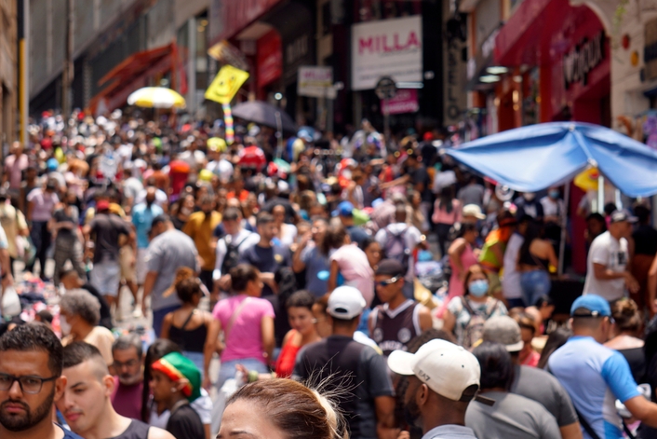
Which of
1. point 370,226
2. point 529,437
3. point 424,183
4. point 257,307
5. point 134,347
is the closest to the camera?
point 529,437

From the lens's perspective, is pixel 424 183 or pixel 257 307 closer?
pixel 257 307

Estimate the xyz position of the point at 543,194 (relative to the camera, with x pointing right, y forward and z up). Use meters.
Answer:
(3.56, 38.83, 0.41)

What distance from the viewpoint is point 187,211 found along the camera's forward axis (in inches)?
1332

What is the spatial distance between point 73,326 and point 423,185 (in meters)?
31.9

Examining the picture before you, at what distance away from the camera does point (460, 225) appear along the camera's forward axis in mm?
26003

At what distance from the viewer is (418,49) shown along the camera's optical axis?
254 ft

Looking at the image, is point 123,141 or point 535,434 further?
point 123,141

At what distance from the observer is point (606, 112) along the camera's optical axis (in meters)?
42.6

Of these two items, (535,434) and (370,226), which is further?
(370,226)

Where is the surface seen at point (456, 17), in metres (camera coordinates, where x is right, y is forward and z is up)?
(3.65, 67.14, 5.76)

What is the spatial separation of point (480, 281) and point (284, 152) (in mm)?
46507

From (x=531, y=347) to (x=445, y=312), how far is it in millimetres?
4141

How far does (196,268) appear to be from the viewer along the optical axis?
25.6 meters

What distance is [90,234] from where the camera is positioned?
29280 mm

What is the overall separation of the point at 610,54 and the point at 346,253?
1721cm

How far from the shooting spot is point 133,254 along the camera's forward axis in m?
30.8

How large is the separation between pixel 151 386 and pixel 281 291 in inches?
399

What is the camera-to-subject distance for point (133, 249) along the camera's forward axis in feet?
101

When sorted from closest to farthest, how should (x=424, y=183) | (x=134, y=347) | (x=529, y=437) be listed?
(x=529, y=437)
(x=134, y=347)
(x=424, y=183)

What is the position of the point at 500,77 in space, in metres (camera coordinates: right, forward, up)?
(4.34, 59.42, 3.57)

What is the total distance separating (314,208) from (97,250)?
347 cm

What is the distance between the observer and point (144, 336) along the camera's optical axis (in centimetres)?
1942
